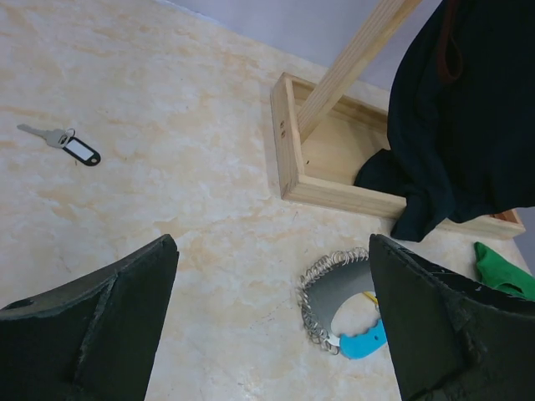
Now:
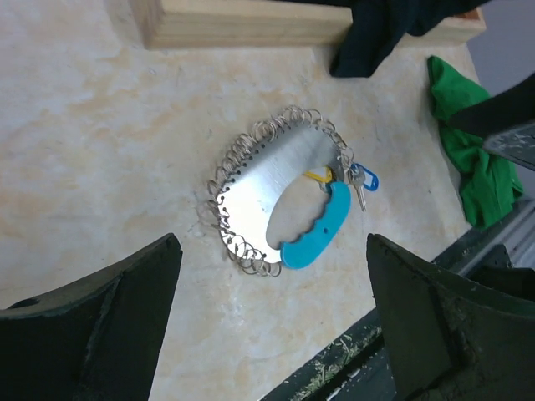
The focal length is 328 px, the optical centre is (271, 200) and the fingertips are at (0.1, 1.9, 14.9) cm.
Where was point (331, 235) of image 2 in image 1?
[380, 344]
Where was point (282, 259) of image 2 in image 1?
[340, 345]
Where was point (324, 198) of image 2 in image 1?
[377, 316]
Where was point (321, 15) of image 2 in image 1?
[385, 198]
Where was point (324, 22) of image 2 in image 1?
[387, 203]
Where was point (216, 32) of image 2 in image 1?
[321, 196]
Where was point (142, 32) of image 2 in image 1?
[282, 191]
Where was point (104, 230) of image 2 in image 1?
[238, 282]
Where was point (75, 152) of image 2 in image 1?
[236, 239]
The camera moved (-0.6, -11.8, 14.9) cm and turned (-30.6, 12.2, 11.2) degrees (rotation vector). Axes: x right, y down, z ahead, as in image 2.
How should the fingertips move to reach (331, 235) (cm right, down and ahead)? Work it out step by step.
Same point in image 1: (380, 344)
Lens distortion: small
Corrected for the turn = (380, 344) rotated by (30.6, -12.2, -11.2) degrees = (308, 144)
Parallax in y = 144 - 235 = -91 px
Pixels from centre = 144 - 200 = -56 px
Depth = (focal length * move down - pixels from centre * move ahead) / parallax = (328 * (-11.8) - (-56) * 14.9) / (-91) = (-3870.4 - (-834.4)) / (-91) = -3036 / (-91) = 33.4 cm
Right of the camera = (x - centre x) * depth / focal length = (331 - 271) * 33.4 / 328 = 6.1 cm
Down from the camera = (y - centre y) * depth / focal length = (235 - 200) * 33.4 / 328 = 3.6 cm
From the fingertips = (right, down, depth) - fingertips = (6.1, 3.6, 33.4) - (0.1, 1.9, 14.9) = (6.0, 1.7, 18.5) cm
Would closing now pinch that exact spot? no
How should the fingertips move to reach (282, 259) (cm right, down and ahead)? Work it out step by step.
Same point in image 1: (340, 345)
Lens distortion: small
Corrected for the turn = (340, 345) rotated by (30.6, -12.2, -11.2) degrees = (273, 153)
Parallax in y = 153 - 259 = -106 px
Pixels from centre = 153 - 200 = -47 px
Depth = (focal length * move down - pixels from centre * move ahead) / parallax = (328 * (-11.8) - (-47) * 14.9) / (-106) = (-3870.4 - (-700.3)) / (-106) = -3170.1 / (-106) = 29.9 cm
Right of the camera = (x - centre x) * depth / focal length = (282 - 271) * 29.9 / 328 = 1.0 cm
Down from the camera = (y - centre y) * depth / focal length = (259 - 200) * 29.9 / 328 = 5.4 cm
From the fingertips = (right, down, depth) - fingertips = (1.0, 5.4, 29.9) - (0.1, 1.9, 14.9) = (0.9, 3.5, 15.0) cm
Would closing now pinch that exact spot? no
